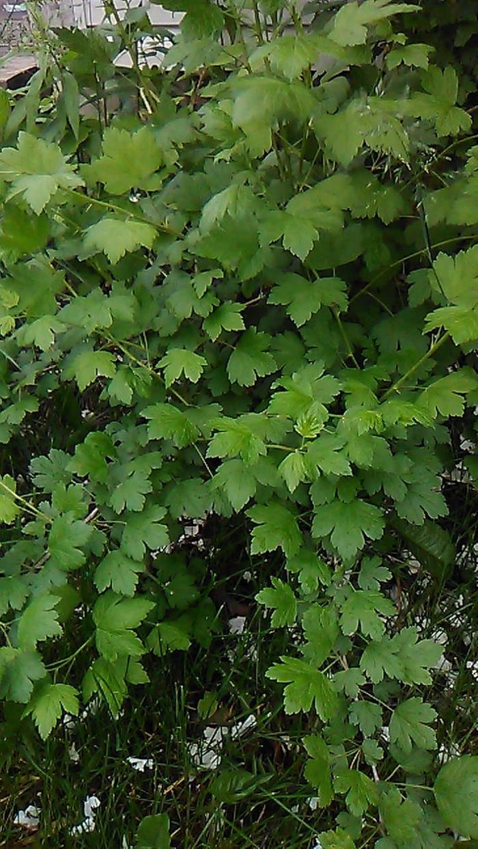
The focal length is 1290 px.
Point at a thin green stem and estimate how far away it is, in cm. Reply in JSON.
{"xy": [122, 211], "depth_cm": 77.4}
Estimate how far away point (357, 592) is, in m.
0.76
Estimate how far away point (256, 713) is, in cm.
84.9
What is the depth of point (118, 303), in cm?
80.2
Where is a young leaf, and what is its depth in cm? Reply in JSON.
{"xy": [126, 161], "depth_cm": 78.4}
